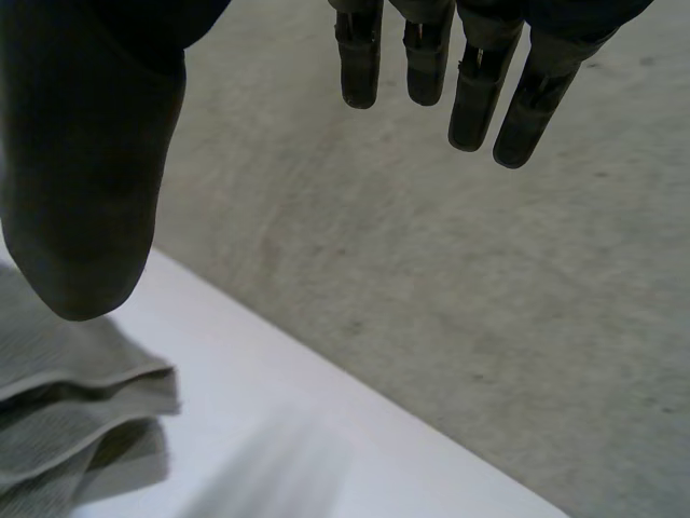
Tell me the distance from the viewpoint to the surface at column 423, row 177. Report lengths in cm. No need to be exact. 64 centimetres
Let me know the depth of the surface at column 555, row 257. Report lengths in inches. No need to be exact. 24 inches
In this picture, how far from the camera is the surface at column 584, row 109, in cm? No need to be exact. 58 centimetres
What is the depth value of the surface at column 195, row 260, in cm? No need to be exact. 74 centimetres
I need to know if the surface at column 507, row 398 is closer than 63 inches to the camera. yep
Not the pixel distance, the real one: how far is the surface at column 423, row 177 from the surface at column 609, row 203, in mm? 258 millimetres
